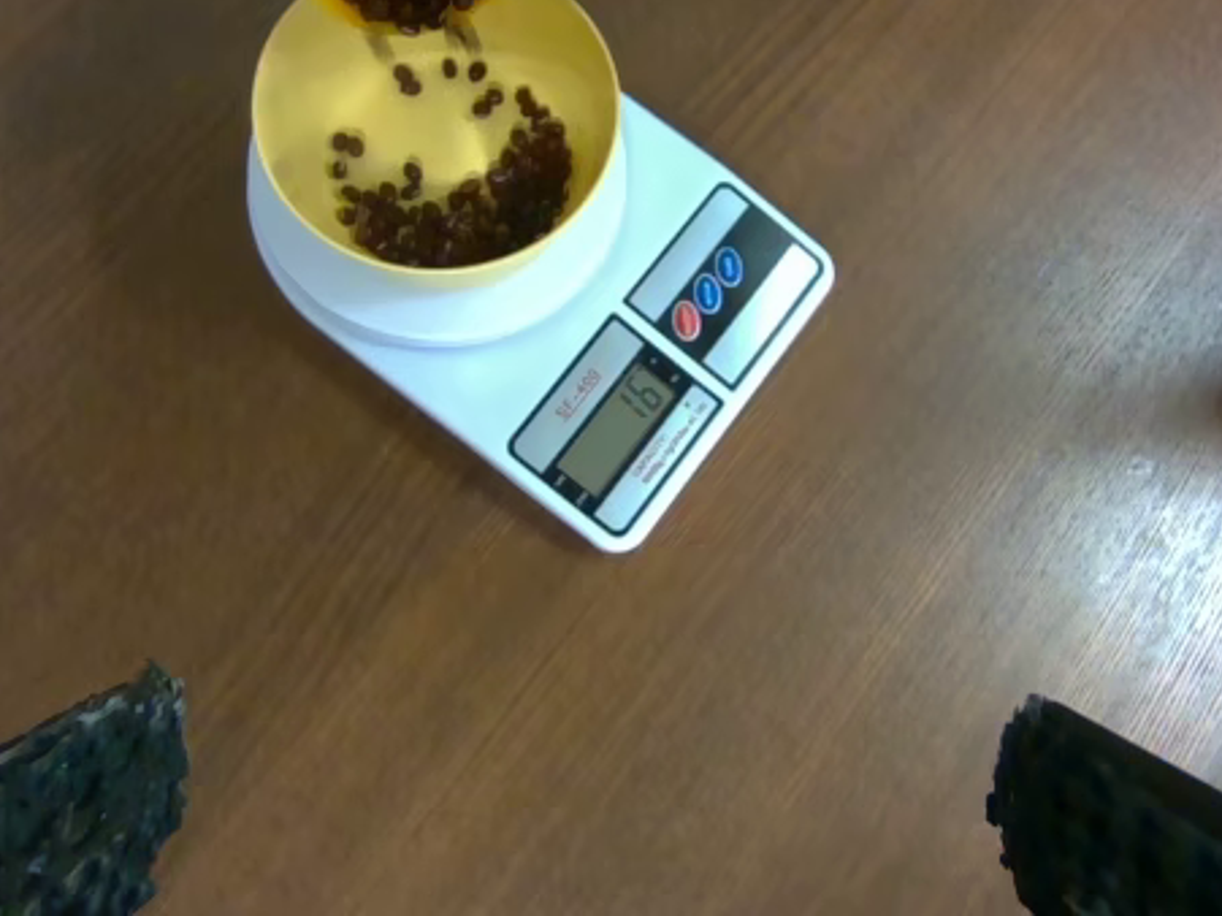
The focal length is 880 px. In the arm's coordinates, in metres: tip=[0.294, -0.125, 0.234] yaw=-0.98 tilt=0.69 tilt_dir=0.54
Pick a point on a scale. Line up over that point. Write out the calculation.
Scale: at (589, 364)
Going straight down, the gripper lands at: (573, 669)
Offset right in the image ≈ 0.004 m
Offset up in the image ≈ 0.113 m
Image right, in the arm's axes = (cos(yaw), sin(yaw)) = (cos(-0.98), sin(-0.98)) = (0.557, -0.830)
Image up, in the arm's axes = (-sin(yaw), cos(yaw)) = (0.830, 0.557)
Move = offset right · image right + offset up · image up = 0.004 · (0.557, -0.830) + 0.113 · (0.830, 0.557) = (0.096, 0.060) m
Goal = tip + move = (0.294, -0.125) + (0.096, 0.060) = (0.390, -0.065) m
Length of the move = √(0.096² + 0.060²) = 0.113 m
Already lined up (within 0.02 m)? 0.113 ≥ 0.02, so no
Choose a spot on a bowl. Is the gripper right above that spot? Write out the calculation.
Bowl: at (323, 77)
Going straight down, the gripper lands at: (573, 669)
Offset right in the image ≈ -0.095 m
Offset up in the image ≈ 0.206 m
Image right, in the arm's axes = (cos(yaw), sin(yaw)) = (cos(-0.98), sin(-0.98)) = (0.557, -0.830)
Image up, in the arm's axes = (-sin(yaw), cos(yaw)) = (0.830, 0.557)
Move = offset right · image right + offset up · image up = -0.095 · (0.557, -0.830) + 0.206 · (0.830, 0.557) = (0.118, 0.194) m
Goal = tip + move = (0.294, -0.125) + (0.118, 0.194) = (0.412, 0.069) m
Length of the move = √(0.118² + 0.194²) = 0.227 m
Lined up (within 0.02 m)? 0.227 ≥ 0.02, so no
